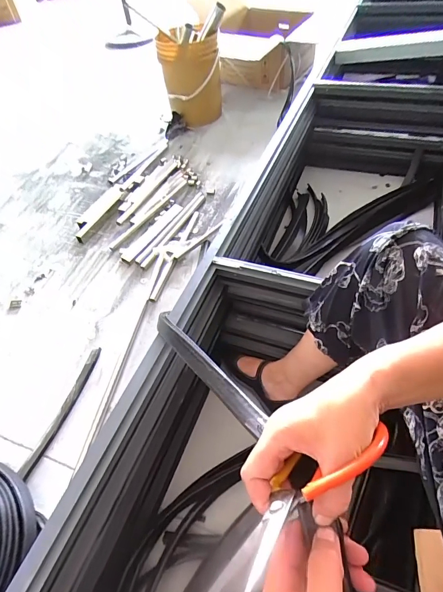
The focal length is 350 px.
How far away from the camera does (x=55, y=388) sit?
966 mm

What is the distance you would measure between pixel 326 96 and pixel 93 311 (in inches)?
44.07

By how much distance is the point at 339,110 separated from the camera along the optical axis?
1.308 meters

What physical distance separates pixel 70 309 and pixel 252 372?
658 mm

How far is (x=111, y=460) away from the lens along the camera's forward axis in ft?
1.922

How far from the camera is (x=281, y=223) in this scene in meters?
1.275

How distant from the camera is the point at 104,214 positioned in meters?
1.410

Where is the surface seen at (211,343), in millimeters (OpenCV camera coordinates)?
(-26, 125, 927)

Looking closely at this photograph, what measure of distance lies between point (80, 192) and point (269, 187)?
0.890 meters

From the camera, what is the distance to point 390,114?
123.4cm

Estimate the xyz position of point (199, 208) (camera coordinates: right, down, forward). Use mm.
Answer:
(-89, -349, 1412)

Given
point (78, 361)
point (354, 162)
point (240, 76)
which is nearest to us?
point (78, 361)

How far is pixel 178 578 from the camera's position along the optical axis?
652mm

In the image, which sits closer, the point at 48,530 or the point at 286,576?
the point at 286,576

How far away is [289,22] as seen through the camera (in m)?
1.887

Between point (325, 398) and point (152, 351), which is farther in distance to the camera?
point (152, 351)

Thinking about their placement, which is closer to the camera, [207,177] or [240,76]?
[207,177]

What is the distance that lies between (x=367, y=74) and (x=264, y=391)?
1683mm

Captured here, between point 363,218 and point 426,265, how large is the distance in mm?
827

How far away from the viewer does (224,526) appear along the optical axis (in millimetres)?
717

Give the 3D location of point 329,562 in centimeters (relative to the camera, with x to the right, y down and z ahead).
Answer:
(7.4, 18.2, 24.1)

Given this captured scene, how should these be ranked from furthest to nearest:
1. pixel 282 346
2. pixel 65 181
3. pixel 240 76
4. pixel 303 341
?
pixel 240 76 → pixel 65 181 → pixel 282 346 → pixel 303 341

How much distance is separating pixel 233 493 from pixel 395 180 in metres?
1.244
